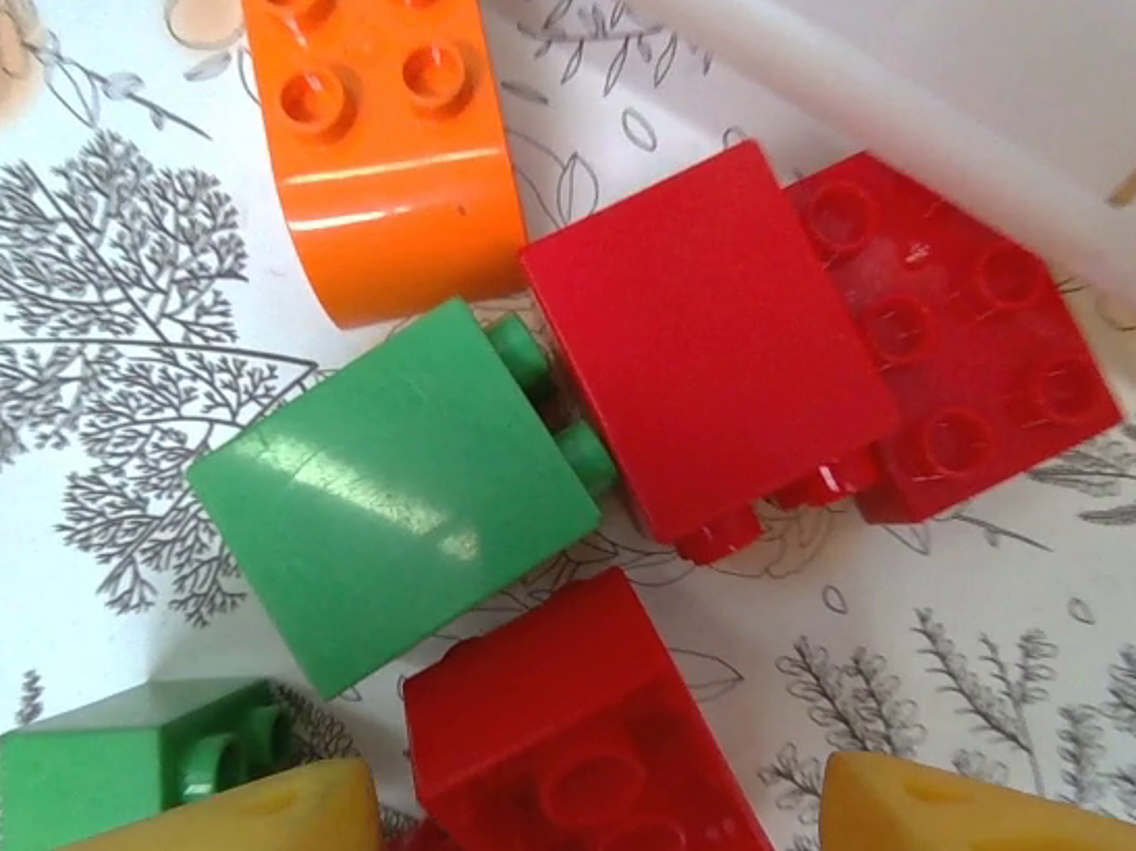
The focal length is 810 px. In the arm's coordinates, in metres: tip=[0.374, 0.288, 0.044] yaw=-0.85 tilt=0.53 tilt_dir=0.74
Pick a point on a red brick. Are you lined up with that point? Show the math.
Red brick: at (586, 787)
Going straight down, the gripper lands at: (602, 793)
Gap right in the picture ≈ -0.002 m
Gap up in the picture ≈ 0.001 m
Picture right, in the arm's axes = (cos(yaw), sin(yaw)) = (cos(-0.85), sin(-0.85)) = (0.660, -0.751)
Picture up, in the arm's axes = (-sin(yaw), cos(yaw)) = (0.751, 0.660)
Move = gap right · picture right + gap up · picture up = -0.002 · (0.660, -0.751) + 0.001 · (0.751, 0.660) = (-0.001, 0.002) m
New position = tip + move = (0.374, 0.288) + (-0.001, 0.002) = (0.373, 0.290) m
Length of the move = √((-0.001)² + 0.002²) = 0.002 m
Lined up (within 0.02 m)? 0.002 < 0.02, so yes
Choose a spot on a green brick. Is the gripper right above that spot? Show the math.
Green brick: at (389, 497)
Going straight down, the gripper lands at: (602, 793)
Gap right in the picture ≈ -0.023 m
Gap up in the picture ≈ 0.034 m
Picture right, in the arm's axes = (cos(yaw), sin(yaw)) = (cos(-0.85), sin(-0.85)) = (0.660, -0.751)
Picture up, in the arm's axes = (-sin(yaw), cos(yaw)) = (0.751, 0.660)
Move = gap right · picture right + gap up · picture up = -0.023 · (0.660, -0.751) + 0.034 · (0.751, 0.660) = (0.010, 0.040) m
New position = tip + move = (0.374, 0.288) + (0.010, 0.040) = (0.384, 0.328) m
Length of the move = √(0.010² + 0.040²) = 0.041 m
Lined up (within 0.02 m)? 0.041 ≥ 0.02, so no
